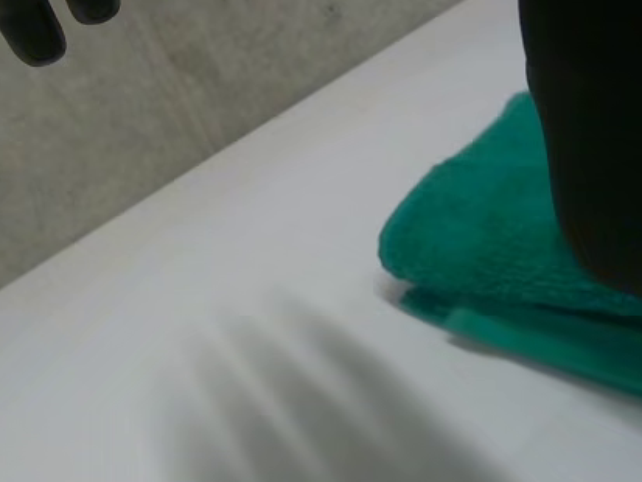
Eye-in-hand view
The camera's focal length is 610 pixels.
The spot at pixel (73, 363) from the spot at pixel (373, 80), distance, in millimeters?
439 millimeters
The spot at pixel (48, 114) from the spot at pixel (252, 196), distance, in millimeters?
233 millimeters
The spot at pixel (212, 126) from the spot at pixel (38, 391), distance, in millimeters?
349 millimeters
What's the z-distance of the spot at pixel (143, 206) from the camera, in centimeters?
65.1 centimeters
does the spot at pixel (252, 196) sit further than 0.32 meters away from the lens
Yep
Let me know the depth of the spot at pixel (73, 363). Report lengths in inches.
18.4 inches
